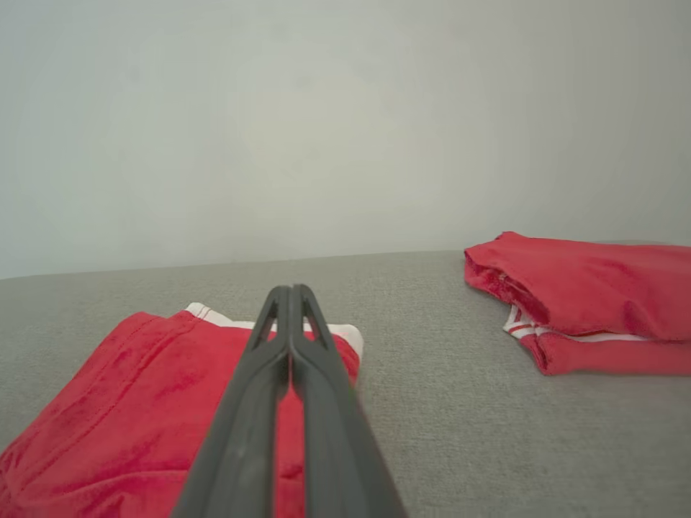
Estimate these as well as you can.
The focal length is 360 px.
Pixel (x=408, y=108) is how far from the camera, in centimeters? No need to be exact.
51 cm
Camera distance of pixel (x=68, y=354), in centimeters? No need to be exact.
28 cm
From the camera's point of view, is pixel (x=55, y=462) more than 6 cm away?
yes
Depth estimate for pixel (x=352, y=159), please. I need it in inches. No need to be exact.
21 in
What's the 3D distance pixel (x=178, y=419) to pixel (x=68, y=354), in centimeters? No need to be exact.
19 cm
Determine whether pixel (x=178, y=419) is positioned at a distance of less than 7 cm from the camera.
no
